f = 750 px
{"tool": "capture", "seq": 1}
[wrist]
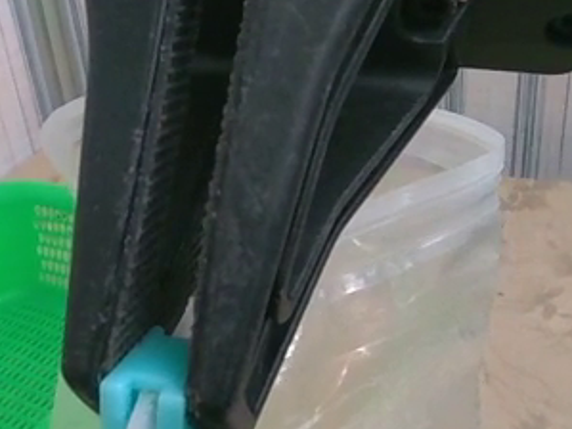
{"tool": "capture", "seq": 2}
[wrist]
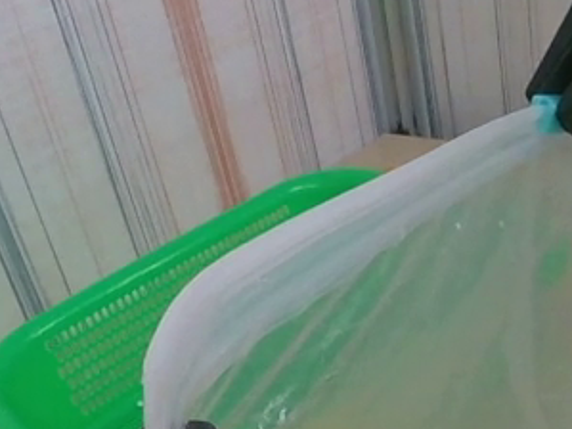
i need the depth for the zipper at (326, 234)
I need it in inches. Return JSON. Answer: {"value_in": 5.8}
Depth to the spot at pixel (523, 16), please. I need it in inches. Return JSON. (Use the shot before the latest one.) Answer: {"value_in": 4.9}
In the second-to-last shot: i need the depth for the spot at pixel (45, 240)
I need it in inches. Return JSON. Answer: {"value_in": 23.9}
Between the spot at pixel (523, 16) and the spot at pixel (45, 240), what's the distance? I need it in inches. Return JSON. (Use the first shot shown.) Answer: {"value_in": 21.3}
